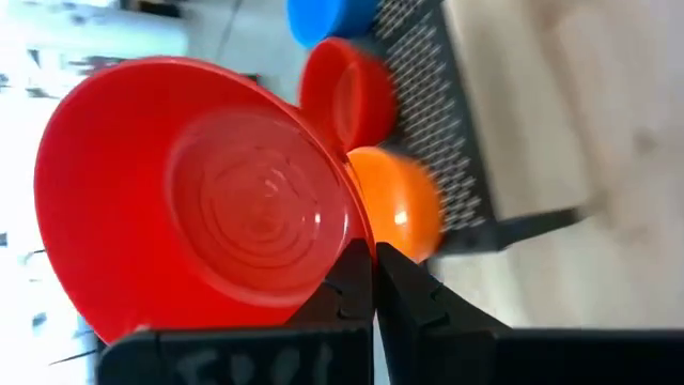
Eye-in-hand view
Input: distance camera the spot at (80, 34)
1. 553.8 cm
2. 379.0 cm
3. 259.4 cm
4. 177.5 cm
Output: 2
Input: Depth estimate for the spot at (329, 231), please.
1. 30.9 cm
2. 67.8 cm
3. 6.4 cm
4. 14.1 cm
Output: 4
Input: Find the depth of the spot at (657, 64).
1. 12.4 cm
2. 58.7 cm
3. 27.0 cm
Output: 3
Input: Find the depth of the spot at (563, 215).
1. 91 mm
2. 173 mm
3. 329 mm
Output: 3
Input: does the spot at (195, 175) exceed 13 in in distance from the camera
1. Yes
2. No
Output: 2
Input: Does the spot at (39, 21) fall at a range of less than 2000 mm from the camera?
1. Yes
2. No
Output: 2
